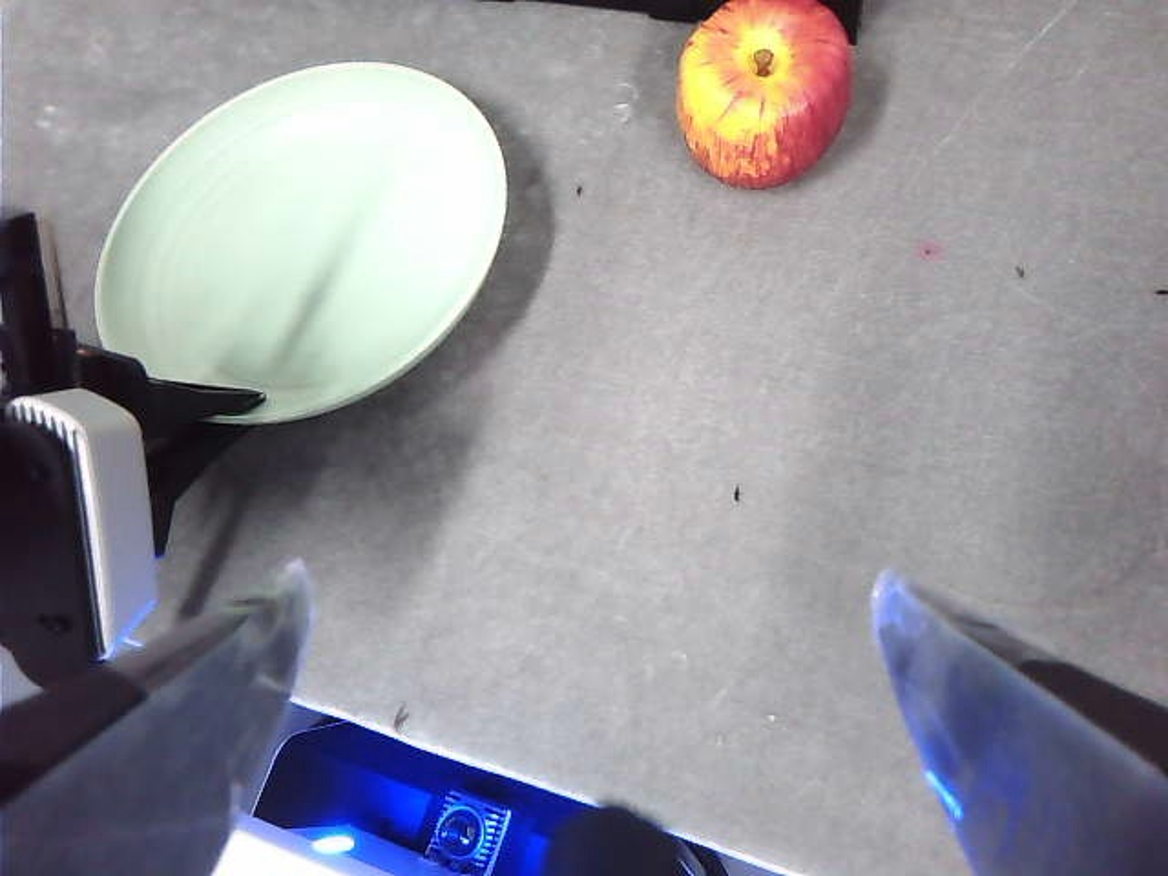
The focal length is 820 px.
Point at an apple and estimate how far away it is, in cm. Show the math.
Pixel: (761, 90)
Opposite edges: (677, 94), (849, 94)
Apparent size = 849 − 677 = 172 px
True size ≈ 6.7 cm
Distance from the camera = focal length × true size ÷ apparent size = 820 × 6.7 ÷ 172 = 31.9 cm
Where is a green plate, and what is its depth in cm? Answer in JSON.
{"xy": [300, 230], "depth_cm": 41.4}
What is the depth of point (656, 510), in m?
0.34
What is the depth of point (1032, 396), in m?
0.32
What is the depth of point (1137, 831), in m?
0.08
